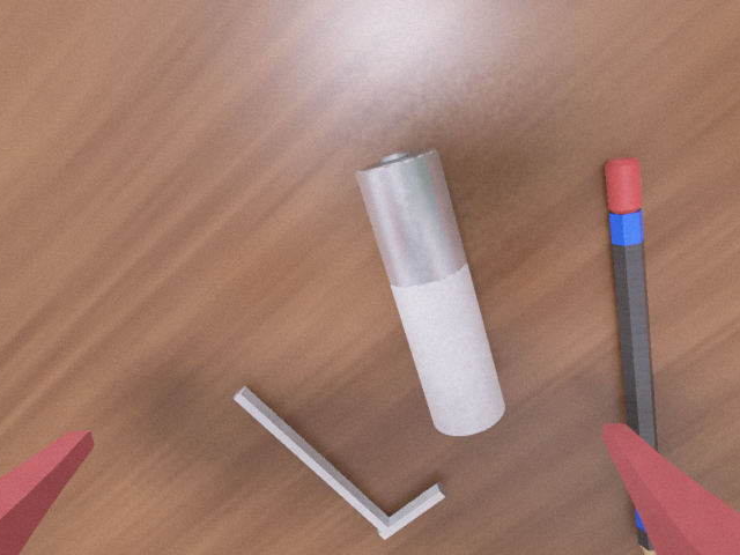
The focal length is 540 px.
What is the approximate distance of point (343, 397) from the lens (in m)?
0.145

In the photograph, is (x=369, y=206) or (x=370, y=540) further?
(x=370, y=540)

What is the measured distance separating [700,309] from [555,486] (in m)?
0.062

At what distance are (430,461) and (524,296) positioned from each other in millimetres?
54

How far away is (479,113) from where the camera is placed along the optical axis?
0.390 ft

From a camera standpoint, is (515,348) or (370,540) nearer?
(515,348)

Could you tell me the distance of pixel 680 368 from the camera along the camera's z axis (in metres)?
0.132

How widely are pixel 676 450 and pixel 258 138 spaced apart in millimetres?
136

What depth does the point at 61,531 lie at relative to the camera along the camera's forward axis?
0.170 metres

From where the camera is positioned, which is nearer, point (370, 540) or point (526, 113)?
point (526, 113)

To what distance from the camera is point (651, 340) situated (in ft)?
0.429

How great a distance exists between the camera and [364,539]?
15.9cm

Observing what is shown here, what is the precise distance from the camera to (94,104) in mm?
128

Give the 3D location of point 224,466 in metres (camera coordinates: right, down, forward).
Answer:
(-0.041, 0.054, 0.156)

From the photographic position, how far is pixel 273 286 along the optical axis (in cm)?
13.7

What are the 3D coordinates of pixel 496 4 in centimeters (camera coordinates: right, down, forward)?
(2.7, -5.8, 11.2)
